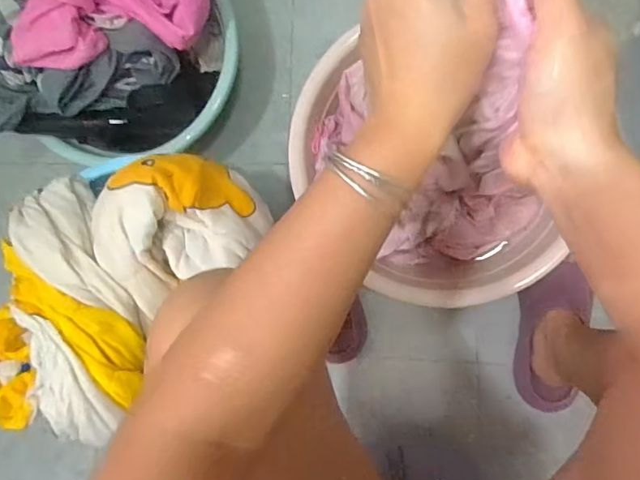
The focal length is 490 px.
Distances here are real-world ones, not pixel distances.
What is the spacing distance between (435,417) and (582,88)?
2.055 feet

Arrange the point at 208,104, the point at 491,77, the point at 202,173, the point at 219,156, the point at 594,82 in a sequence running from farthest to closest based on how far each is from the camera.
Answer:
the point at 219,156
the point at 208,104
the point at 202,173
the point at 491,77
the point at 594,82

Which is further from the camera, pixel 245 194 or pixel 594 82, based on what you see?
pixel 245 194

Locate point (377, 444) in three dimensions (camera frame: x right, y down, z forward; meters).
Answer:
(0.089, 0.310, 0.752)

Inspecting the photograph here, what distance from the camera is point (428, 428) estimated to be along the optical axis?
2.441 feet

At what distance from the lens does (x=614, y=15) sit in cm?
69.3

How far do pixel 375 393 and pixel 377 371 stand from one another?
1.31 inches

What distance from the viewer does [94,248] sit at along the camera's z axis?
57.8cm

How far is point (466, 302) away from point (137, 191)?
0.408 metres

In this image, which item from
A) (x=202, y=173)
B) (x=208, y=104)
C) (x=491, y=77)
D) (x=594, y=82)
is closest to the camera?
(x=594, y=82)

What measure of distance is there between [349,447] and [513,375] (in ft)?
1.291

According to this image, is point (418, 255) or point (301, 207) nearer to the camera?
point (301, 207)

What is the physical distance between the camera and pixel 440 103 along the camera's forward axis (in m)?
0.250

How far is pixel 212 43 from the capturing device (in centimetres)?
71.5

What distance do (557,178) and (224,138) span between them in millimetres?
612

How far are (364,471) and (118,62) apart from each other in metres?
0.567

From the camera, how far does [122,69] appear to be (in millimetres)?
647

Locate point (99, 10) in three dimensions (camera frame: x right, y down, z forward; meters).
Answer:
(-0.277, -0.290, 0.617)

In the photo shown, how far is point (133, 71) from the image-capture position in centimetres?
65.2

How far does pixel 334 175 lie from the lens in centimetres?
25.7

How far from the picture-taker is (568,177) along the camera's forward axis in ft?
0.765

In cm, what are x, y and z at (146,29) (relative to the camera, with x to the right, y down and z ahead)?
(-22.3, -27.2, 62.9)
